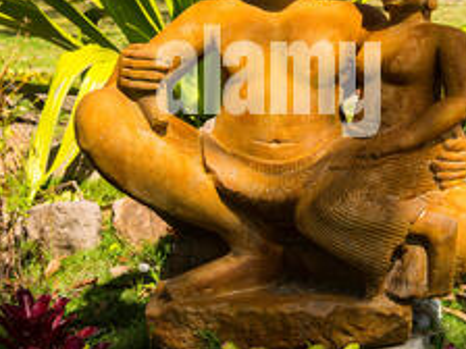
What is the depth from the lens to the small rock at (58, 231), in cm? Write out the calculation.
Edge pixels: (23, 227), (102, 227)
True size across the view ~ 28.6 cm
Size in the image = 102 - 23 = 79 px
Focal length ~ 730 px
Depth = focal length * true size / size in the image = 730 * 28.6 / 79 = 264.3 cm
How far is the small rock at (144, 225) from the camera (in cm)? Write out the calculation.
Edge pixels: (112, 203), (166, 236)
True size across the view ~ 24.1 cm
Size in the image = sqrt((166 - 112)**2 + (236 - 203)**2) = 63 px
Depth = focal length * true size / size in the image = 730 * 24.1 / 63 = 279.3 cm
